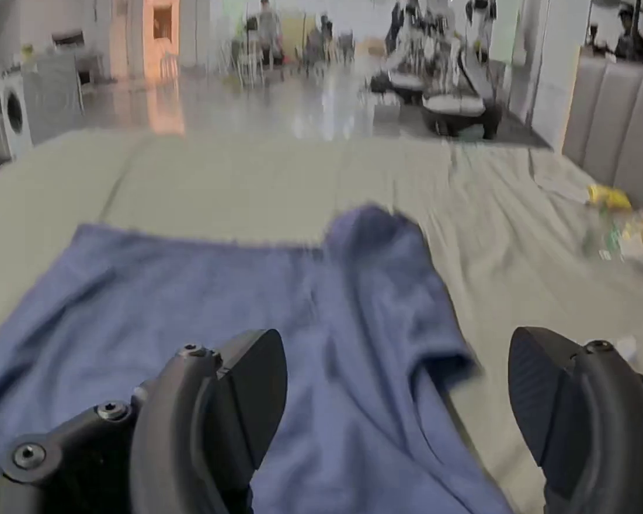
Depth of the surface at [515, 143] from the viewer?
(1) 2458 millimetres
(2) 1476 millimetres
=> (1)
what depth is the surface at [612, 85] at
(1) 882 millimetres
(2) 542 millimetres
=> (2)
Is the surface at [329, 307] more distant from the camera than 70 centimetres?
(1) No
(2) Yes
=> (1)
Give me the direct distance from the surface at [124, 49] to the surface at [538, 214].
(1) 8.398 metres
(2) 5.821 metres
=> (1)
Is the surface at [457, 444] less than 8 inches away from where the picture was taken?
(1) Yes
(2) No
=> (2)
